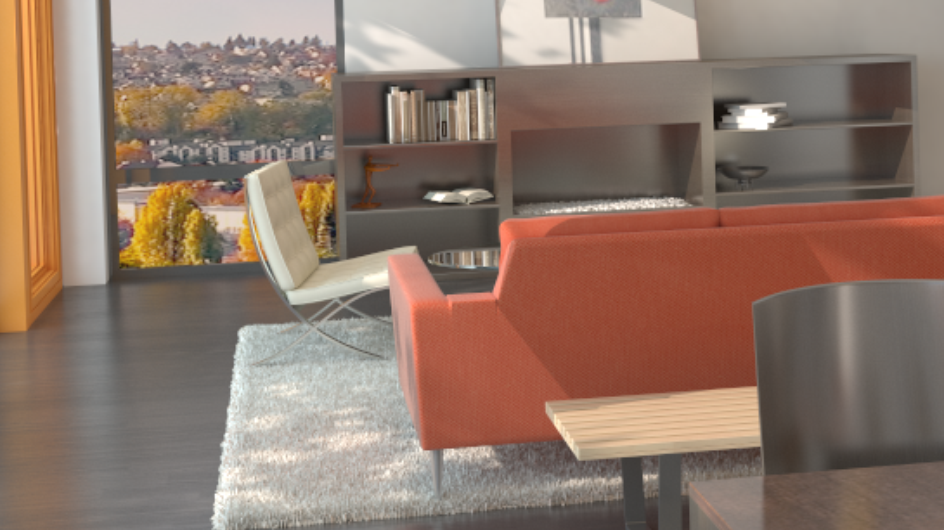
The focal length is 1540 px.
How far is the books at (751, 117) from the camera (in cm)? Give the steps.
Endpoints: (722, 118), (788, 118)
True size ≈ 39.0 cm
Apparent size = 788 − 722 = 66 px
Depth = focal length × true size ÷ apparent size = 1540 × 39.0 ÷ 66 = 910.0 cm
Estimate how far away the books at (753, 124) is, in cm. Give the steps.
Endpoints: (718, 124), (790, 123)
True size ≈ 42.2 cm
Apparent size = √((790 − 718)² + (124 − 123)²) = 72 px
Depth = focal length × true size ÷ apparent size = 1540 × 42.2 ÷ 72 = 902.6 cm
